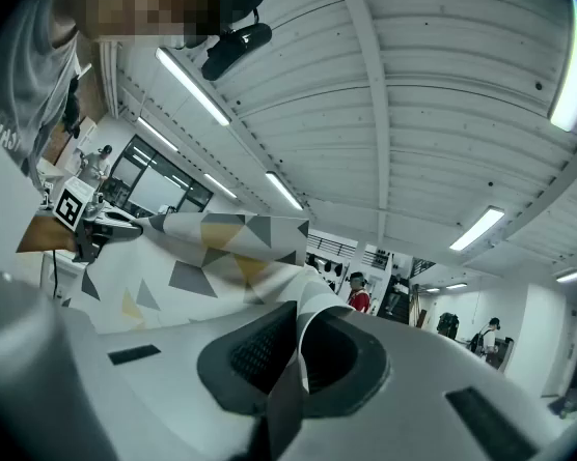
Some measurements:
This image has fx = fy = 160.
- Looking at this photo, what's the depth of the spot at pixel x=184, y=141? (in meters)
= 2.89
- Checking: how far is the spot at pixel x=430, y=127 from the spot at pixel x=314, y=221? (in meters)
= 3.66
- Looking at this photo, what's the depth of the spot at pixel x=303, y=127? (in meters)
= 1.70
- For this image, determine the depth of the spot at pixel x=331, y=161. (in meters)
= 2.05
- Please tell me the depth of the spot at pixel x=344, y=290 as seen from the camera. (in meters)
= 3.49
